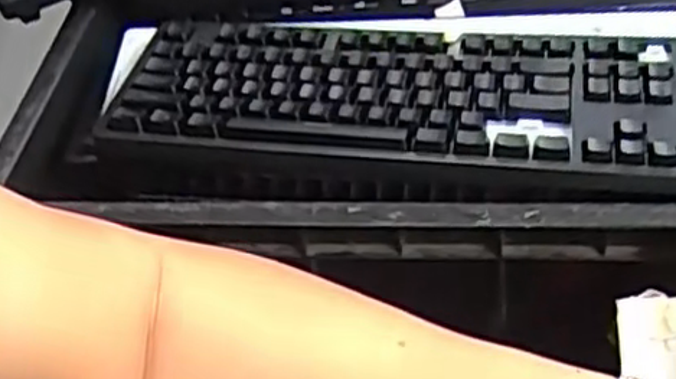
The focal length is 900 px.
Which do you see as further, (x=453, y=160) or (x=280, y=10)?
(x=280, y=10)

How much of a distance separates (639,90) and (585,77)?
1.38 inches

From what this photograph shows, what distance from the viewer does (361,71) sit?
58.9 centimetres

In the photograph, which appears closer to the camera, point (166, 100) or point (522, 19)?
point (166, 100)

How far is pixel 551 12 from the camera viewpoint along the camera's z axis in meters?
0.69

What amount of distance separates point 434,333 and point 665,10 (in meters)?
0.41

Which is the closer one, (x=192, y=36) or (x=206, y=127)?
(x=206, y=127)

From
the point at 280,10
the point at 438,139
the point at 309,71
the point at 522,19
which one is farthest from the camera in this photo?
the point at 280,10

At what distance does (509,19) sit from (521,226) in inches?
8.40

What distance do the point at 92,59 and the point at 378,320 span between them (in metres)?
0.44

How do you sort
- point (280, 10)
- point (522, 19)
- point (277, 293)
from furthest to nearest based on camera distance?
point (280, 10) → point (522, 19) → point (277, 293)

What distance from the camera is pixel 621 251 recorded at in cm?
53.4

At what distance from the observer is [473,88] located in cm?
56.8

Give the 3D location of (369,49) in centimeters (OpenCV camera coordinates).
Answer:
(2.2, -9.4, 61.3)

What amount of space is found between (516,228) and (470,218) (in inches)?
1.10

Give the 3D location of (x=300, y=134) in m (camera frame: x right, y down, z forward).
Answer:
(-0.022, -0.033, 0.555)

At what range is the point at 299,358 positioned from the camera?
13.54 inches

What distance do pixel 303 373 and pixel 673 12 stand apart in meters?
0.46

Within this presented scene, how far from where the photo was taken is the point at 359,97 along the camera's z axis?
57.5 cm

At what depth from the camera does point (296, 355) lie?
34.4 cm

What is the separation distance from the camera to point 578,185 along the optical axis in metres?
0.51

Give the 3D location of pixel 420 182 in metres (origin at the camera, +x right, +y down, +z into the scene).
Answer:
(0.050, -0.004, 0.547)

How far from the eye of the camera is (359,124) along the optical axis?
55.9cm
